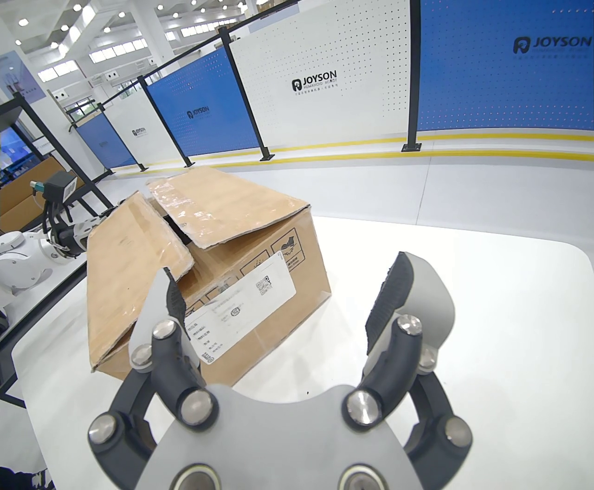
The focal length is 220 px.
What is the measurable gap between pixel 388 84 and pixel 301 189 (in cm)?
102.0

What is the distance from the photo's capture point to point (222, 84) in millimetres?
2135

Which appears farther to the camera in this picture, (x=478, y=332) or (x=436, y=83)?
(x=436, y=83)

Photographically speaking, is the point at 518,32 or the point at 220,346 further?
the point at 518,32

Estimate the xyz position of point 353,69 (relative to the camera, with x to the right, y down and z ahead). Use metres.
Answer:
(0.457, -1.357, 1.648)

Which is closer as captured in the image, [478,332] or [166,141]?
[478,332]

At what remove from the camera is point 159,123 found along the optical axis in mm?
2845

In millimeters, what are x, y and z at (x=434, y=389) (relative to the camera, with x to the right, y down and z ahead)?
(48, 49, 76)

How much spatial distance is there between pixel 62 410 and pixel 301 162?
2176mm

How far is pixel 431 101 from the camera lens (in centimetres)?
157.6

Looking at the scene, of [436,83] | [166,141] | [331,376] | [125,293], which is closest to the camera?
[125,293]

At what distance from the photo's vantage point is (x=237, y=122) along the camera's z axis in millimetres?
2395

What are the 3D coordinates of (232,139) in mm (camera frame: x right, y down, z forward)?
(-714, -1237, 2585)

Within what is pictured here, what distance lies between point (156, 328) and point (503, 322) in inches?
13.42

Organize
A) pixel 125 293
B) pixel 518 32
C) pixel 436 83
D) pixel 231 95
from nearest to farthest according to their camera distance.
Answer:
pixel 125 293 < pixel 518 32 < pixel 436 83 < pixel 231 95

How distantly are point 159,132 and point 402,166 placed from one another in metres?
3.075

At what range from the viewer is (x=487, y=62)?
1273 millimetres

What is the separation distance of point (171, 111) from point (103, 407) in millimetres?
3208

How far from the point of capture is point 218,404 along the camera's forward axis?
0.060 meters

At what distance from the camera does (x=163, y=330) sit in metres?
0.080

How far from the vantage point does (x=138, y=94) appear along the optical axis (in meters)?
2.641

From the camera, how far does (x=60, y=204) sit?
384mm

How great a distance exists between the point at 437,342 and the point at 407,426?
20.5 centimetres
